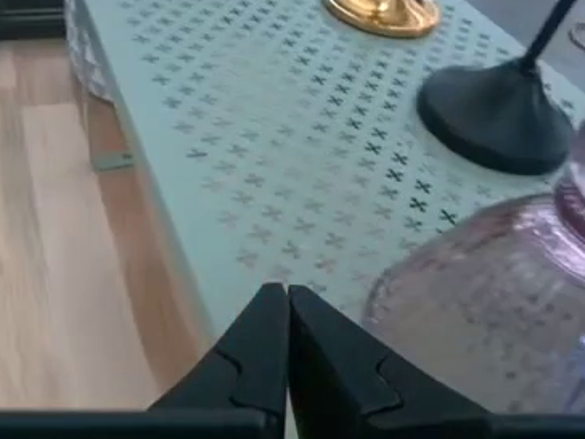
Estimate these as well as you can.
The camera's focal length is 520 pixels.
Estimate, in the real 3D scene, the distance from pixel <383, 346> to pixel <364, 57>.
Answer:
~20.9 cm
Between pixel <364, 57> and pixel <89, 53>, which is at greater depth?
Answer:
pixel <89, 53>
For this photo, is pixel <577, 319> or pixel <306, 5> closer to the camera?
Answer:
pixel <577, 319>
Pixel <200, 63> is how far from the camera?
Answer:
~22.6 cm
how far away is pixel <383, 346> from the camera in this shot
Answer:
~7.7 cm
What is the distance between the camera and pixel <574, 42>?
Answer:
~278.7 cm
